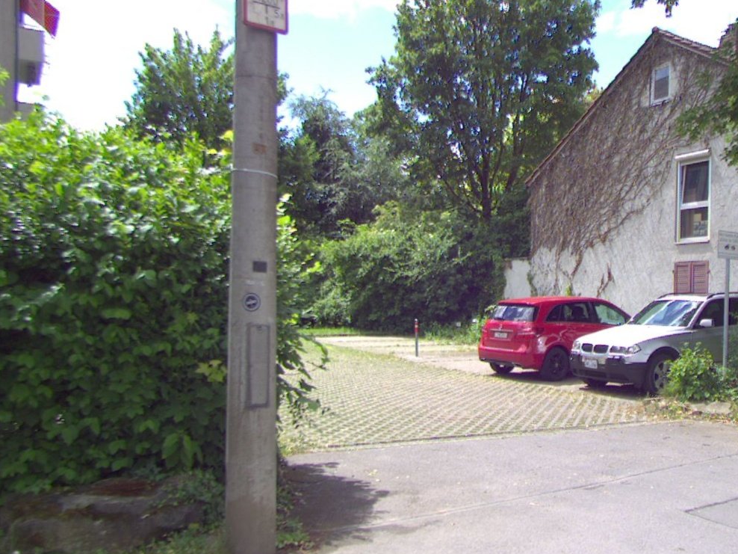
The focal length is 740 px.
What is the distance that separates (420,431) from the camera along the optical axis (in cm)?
818

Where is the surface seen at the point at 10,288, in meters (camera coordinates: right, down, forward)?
(-2.01, 0.07, 4.53)

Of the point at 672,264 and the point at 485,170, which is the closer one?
the point at 672,264

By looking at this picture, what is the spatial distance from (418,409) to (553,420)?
1.75m

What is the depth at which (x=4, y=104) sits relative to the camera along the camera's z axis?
6.14 meters

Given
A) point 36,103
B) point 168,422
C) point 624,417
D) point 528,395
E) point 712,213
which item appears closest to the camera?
point 168,422

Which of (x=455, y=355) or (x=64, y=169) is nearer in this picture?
(x=64, y=169)

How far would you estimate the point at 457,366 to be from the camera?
50.2ft

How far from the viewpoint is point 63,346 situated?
4.50 m

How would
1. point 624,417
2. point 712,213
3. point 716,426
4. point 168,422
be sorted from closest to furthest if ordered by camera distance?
point 168,422, point 716,426, point 624,417, point 712,213

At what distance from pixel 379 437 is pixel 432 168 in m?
24.5

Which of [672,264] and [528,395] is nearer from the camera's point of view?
[528,395]

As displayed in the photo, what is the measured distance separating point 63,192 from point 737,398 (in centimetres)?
875

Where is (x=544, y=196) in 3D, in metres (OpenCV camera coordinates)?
(5.84, -2.56, 24.07)

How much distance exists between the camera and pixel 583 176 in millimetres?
22328

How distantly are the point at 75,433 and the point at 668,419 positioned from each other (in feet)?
23.5

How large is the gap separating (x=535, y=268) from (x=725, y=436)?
16.8m

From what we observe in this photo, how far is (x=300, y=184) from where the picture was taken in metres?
37.4

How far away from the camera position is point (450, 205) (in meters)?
32.0

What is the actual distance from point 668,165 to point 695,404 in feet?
36.3

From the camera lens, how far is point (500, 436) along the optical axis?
7.84 metres

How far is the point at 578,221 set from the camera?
2248 cm

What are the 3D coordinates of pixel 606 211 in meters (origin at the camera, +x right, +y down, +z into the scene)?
(7.06, -1.87, 21.39)
